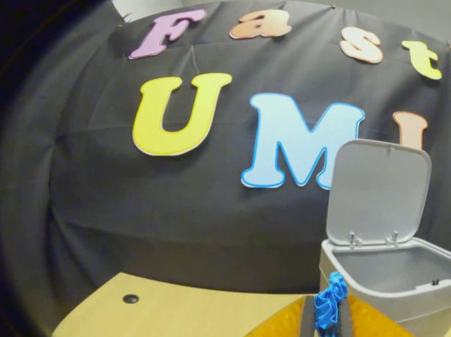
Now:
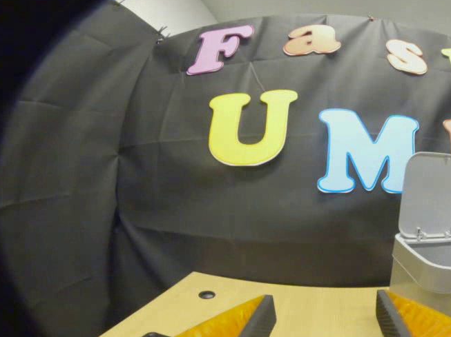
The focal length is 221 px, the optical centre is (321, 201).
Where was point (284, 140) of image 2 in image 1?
[209, 126]
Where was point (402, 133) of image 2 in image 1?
[344, 122]
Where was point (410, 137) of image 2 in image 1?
[353, 128]
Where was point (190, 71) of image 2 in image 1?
[133, 55]
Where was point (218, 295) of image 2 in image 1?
[142, 299]
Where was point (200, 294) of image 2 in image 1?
[125, 298]
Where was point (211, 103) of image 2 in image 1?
[143, 87]
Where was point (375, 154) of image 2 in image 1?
[311, 145]
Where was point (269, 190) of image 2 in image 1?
[189, 183]
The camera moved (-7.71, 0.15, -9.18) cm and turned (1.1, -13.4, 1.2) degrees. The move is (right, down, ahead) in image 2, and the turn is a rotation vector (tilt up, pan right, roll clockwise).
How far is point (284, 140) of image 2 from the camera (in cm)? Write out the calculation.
In image 1: (209, 126)
Lens distortion: too large to triangulate
Estimated depth ≈ 78.8 cm
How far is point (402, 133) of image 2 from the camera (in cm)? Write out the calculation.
In image 1: (344, 122)
Lens distortion: too large to triangulate
Estimated depth ≈ 79.1 cm
